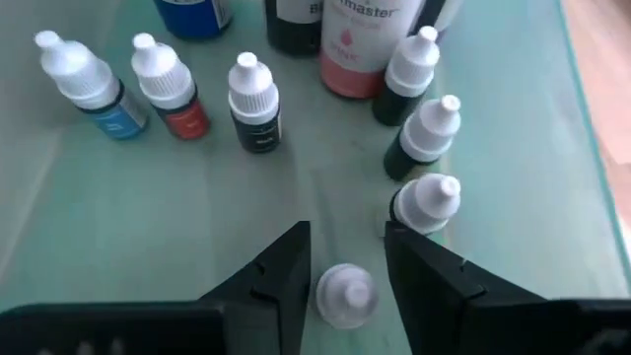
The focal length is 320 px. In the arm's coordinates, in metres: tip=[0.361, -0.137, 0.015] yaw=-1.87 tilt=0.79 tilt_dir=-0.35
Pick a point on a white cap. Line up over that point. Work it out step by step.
White cap: pixel (347, 290)
Where the gripper would land: (341, 251)
Offset right in the image ~ -0.002 m
Offset up in the image ~ -0.020 m
Image right, in the arm's axes = (cos(yaw), sin(yaw)) = (cos(-1.87), sin(-1.87)) = (-0.295, -0.956)
Image up, in the arm's axes = (-sin(yaw), cos(yaw)) = (0.956, -0.295)
Move = offset right * image right + offset up * image up = -0.002 * (-0.295, -0.956) + (-0.020) * (0.956, -0.295) = (-0.019, 0.008) m
Goal = tip + move = (0.361, -0.137) + (-0.019, 0.008) = (0.342, -0.129) m
Distance to move = sqrt((-0.019)**2 + 0.008**2) = 0.021 m
Lined up before the move (within 0.02 m)? 0.021 >= 0.02, so no
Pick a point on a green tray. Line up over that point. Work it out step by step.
Green tray: pixel (513, 117)
Where the gripper would land: (341, 251)
Offset right in the image ~ 0.091 m
Offset up in the image ~ 0.070 m
Image right, in the arm's axes = (cos(yaw), sin(yaw)) = (cos(-1.87), sin(-1.87)) = (-0.295, -0.956)
Image up, in the arm's axes = (-sin(yaw), cos(yaw)) = (0.956, -0.295)
Move = offset right * image right + offset up * image up = 0.091 * (-0.295, -0.956) + 0.070 * (0.956, -0.295) = (0.040, -0.108) m
Goal = tip + move = (0.361, -0.137) + (0.040, -0.108) = (0.401, -0.245) m
Distance to move = sqrt(0.040**2 + (-0.108)**2) = 0.115 m
Lined up before the move (within 0.02 m)? 0.115 >= 0.02, so no
